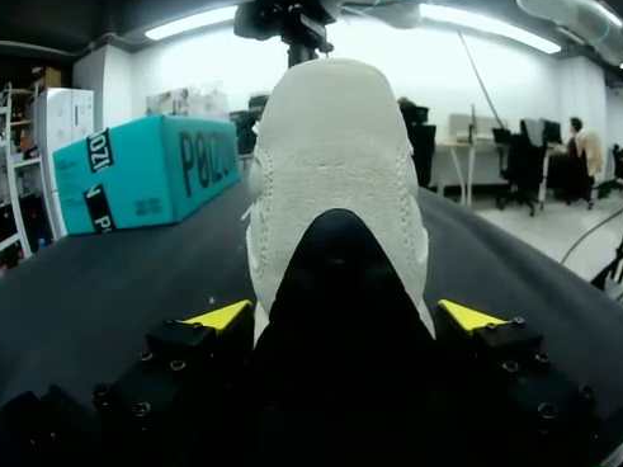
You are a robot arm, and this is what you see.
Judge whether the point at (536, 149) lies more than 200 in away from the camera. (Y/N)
N
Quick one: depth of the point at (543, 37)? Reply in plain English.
Seen from the camera, the point at (543, 37) lies at a depth of 1.891 m.
